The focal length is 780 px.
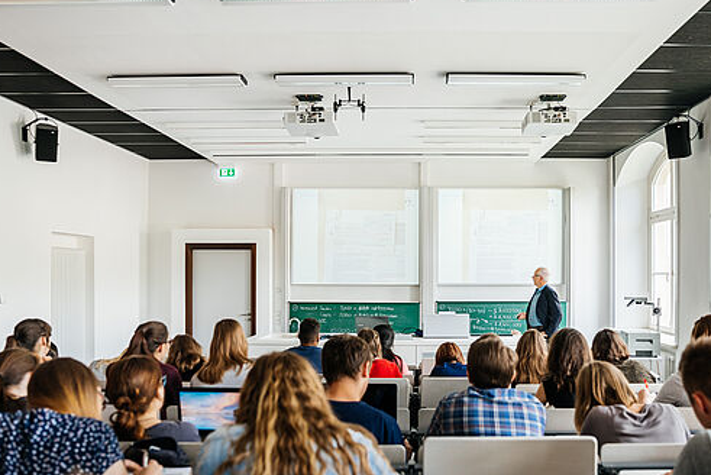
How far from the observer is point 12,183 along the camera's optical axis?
7.29 meters

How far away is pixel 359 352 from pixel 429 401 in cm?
176

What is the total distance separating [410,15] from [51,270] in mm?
5522

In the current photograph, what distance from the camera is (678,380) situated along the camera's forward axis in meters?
4.02

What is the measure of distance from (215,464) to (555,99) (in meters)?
5.48

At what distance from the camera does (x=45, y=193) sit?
793cm

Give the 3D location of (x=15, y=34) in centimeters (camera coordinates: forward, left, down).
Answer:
(489, 210, -126)

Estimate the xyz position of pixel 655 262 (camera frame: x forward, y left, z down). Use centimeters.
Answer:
(998, -387, 33)

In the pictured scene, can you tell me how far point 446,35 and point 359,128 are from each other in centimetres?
322

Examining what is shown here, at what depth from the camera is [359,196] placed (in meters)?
10.6

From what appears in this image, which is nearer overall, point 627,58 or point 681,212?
point 627,58

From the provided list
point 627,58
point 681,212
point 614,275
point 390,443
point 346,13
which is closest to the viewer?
point 390,443

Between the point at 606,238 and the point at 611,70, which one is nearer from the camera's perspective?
the point at 611,70

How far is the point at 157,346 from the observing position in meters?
5.17

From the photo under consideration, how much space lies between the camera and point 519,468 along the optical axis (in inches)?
107

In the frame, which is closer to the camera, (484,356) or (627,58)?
(484,356)

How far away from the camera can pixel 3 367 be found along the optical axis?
345 cm

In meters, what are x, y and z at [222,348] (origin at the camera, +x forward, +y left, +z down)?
(4.80, 0.81, 0.68)

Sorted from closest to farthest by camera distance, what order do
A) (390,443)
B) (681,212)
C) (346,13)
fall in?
(390,443), (346,13), (681,212)

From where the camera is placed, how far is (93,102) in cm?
737

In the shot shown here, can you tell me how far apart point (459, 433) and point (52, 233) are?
20.9 feet

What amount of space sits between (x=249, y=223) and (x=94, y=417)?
27.8 feet

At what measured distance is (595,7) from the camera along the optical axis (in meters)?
4.36
